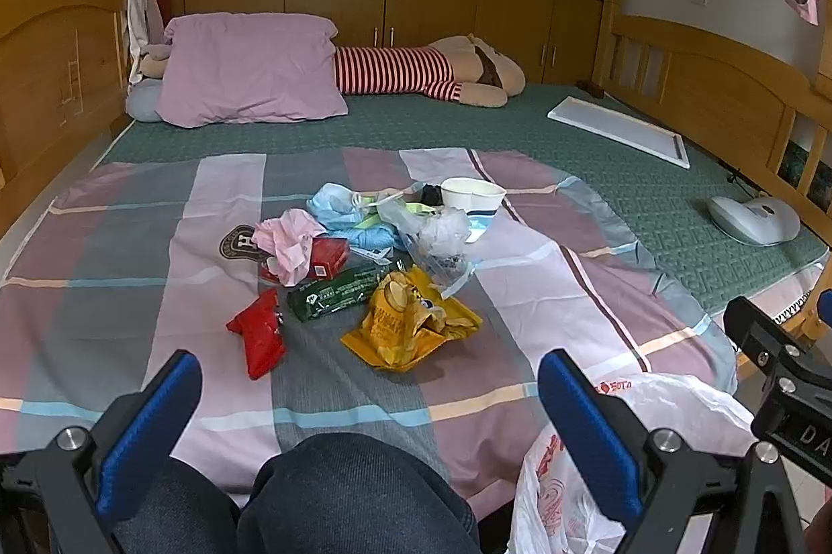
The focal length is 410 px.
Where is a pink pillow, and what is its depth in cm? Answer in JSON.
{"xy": [252, 73], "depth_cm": 98.5}
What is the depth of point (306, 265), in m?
0.438
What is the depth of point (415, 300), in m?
0.408
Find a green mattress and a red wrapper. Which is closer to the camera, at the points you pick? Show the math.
Green mattress: at (620, 168), depth ≈ 89.7 cm
Red wrapper: at (260, 333), depth ≈ 37.8 cm
Depths: 37.8 < 89.7
Closer: red wrapper
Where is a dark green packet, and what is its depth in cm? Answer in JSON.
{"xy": [342, 295], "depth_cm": 46.1}
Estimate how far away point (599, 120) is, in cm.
122.7
